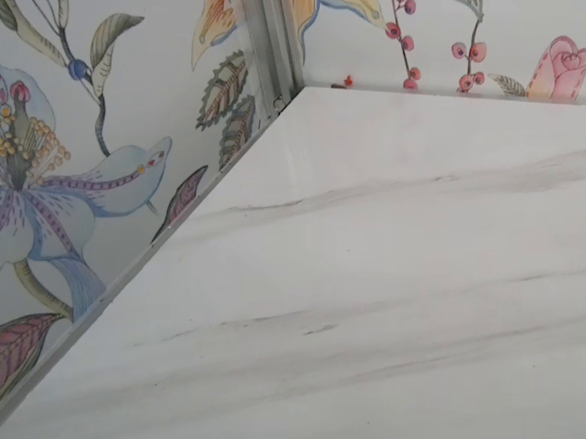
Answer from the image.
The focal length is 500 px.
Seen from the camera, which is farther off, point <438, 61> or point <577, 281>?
Point <438, 61>
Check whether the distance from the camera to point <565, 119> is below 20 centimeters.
No
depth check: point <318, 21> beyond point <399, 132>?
Yes
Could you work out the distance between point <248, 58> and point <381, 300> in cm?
32.3 centimeters
